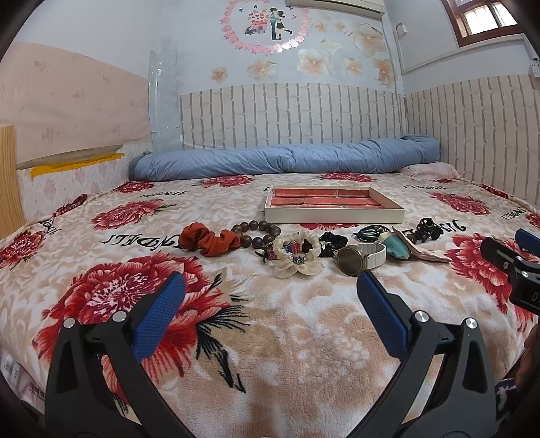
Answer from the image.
1. If this photo were mirrored left-to-right, would the orange scrunchie at [195, 236] then appear to the right of the cream scrunchie at [286, 267]? Format: JSON
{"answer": "yes"}
2. Suppose a bug flipped the camera feed horizontally. Would the orange scrunchie at [195, 236] then show up to the right or left of the cream scrunchie at [286, 267]? Format: JSON
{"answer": "right"}
